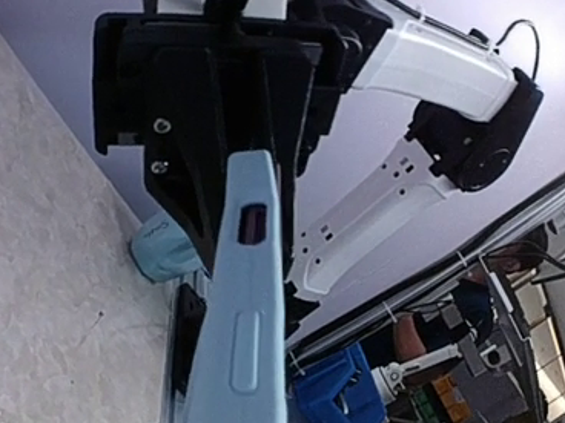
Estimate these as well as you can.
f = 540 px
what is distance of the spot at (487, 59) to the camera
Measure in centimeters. That's 41.8 cm.
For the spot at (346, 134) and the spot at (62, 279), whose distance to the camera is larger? The spot at (346, 134) lies farther out.
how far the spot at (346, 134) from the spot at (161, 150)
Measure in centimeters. Estimated: 59.0 cm.
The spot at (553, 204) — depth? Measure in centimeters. Somewhere near 84.5 cm.
